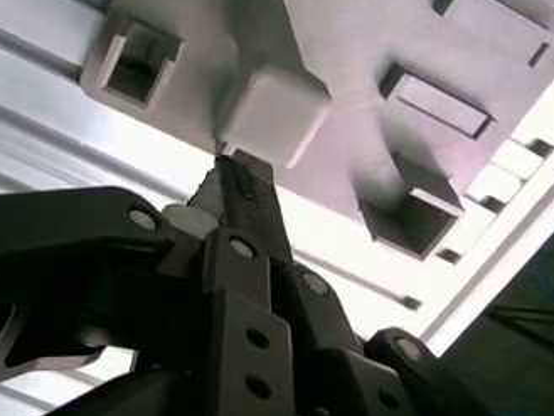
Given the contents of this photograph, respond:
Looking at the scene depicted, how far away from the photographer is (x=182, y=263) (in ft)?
0.39

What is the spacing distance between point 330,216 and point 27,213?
303mm

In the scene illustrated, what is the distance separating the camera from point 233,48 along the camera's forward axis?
1.114ft

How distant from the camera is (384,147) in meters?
0.37

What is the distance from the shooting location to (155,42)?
32.9 cm

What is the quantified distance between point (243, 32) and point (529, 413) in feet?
5.12

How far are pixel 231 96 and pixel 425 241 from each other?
18.1cm

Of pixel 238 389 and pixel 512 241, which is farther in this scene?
pixel 512 241

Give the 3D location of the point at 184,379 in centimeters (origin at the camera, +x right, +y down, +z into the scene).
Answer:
(-1.3, 2.4, 9.1)

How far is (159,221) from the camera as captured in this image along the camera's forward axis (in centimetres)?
12.5

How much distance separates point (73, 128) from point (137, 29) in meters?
0.07

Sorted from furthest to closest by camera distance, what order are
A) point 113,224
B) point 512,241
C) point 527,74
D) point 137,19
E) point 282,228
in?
point 512,241 > point 527,74 > point 137,19 > point 282,228 > point 113,224

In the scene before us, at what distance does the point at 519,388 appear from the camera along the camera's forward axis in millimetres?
1592

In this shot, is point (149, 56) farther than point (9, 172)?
No

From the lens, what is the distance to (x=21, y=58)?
33.9 centimetres

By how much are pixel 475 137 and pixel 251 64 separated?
185 mm

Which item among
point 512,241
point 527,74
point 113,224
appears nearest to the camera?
point 113,224

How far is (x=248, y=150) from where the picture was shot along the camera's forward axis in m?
0.22

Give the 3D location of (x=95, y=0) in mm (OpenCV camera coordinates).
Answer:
(-91, -104, 329)

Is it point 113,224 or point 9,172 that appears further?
point 9,172

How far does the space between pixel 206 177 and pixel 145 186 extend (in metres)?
0.22

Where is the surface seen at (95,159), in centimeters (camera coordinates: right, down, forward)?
(-10.2, -2.8, 36.9)

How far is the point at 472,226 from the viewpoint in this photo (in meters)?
0.41
